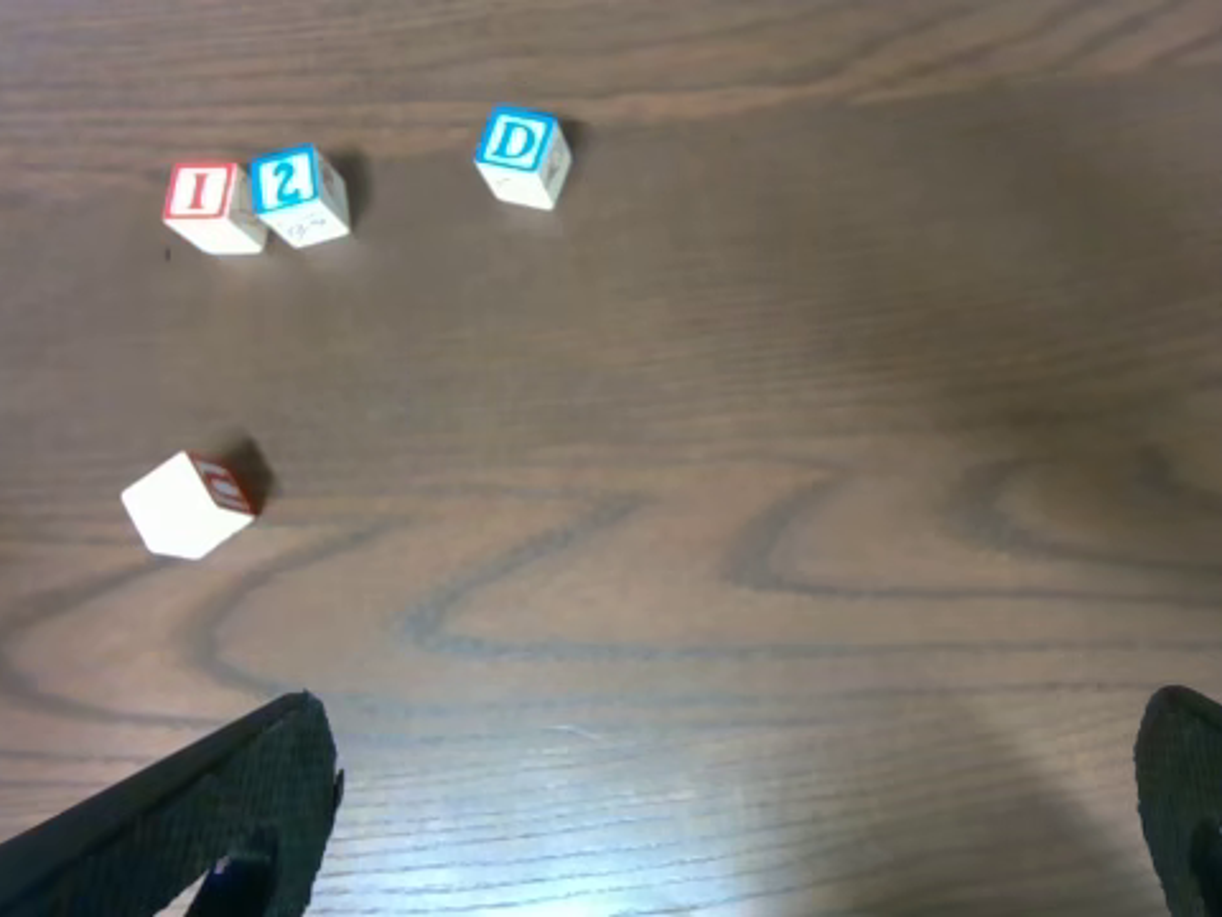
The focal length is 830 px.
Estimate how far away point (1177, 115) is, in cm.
37.9
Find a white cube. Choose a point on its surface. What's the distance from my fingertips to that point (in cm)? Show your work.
Where the fingertips would meet: at (720, 758), depth ≈ 9.5 cm
White cube: at (189, 510), depth ≈ 33.5 cm
Ahead = object depth − fingertip depth = 33.5 − 9.5 = 24.0 cm
Right of the fingertips ≈ -21.8 cm
Down from the fingertips ≈ -1.2 cm
Distance = √(ahead² + right² + down²) = √(24.0² + (-21.8)² + (-1.2)²) = 32.4 cm
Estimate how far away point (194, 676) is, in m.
0.347
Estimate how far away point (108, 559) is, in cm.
36.2
